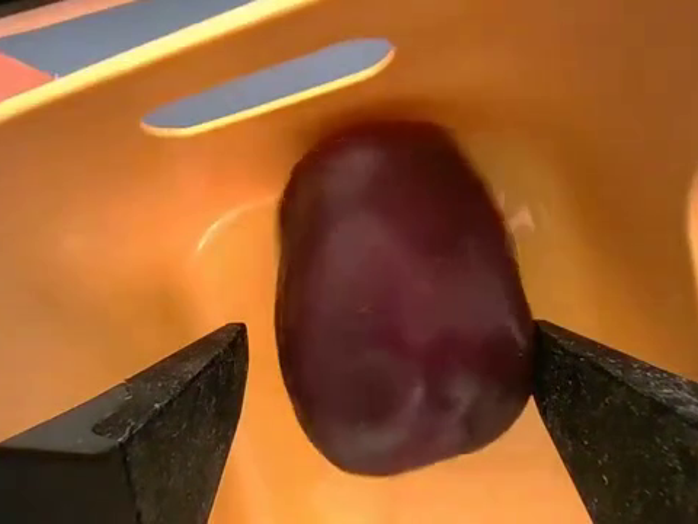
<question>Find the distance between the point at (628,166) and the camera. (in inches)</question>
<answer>3.5 inches</answer>
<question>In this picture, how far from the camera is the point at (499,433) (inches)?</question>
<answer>3.9 inches</answer>
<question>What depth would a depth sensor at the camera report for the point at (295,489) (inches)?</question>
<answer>6.0 inches</answer>
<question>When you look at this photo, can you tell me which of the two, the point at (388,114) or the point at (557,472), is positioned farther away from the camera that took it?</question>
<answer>The point at (557,472)</answer>
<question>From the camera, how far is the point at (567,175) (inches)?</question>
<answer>4.5 inches</answer>
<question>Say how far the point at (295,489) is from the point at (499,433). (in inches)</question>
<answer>3.3 inches</answer>
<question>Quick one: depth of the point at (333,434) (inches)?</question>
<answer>3.8 inches</answer>
